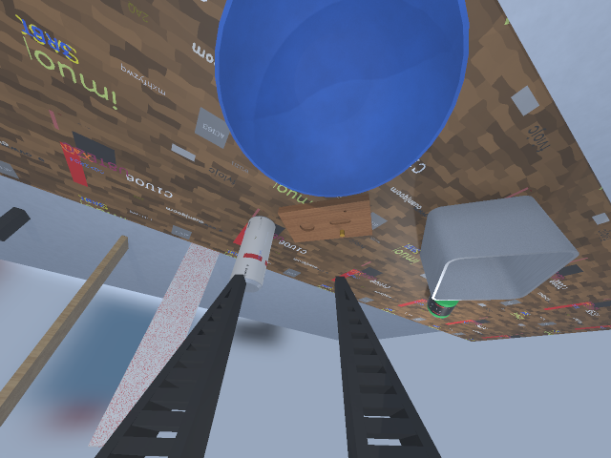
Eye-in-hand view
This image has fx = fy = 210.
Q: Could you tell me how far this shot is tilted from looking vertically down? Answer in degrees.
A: 53 degrees
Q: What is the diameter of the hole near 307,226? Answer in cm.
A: 3 centimetres
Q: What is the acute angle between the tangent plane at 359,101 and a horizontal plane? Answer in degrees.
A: 1 degree
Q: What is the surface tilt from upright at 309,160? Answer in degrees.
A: 35 degrees
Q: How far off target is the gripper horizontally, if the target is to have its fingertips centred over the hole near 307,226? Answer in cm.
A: 20 centimetres
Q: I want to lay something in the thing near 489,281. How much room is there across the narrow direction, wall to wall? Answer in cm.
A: 14 centimetres
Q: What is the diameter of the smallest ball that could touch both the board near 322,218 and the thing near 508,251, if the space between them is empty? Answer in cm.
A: 9 centimetres
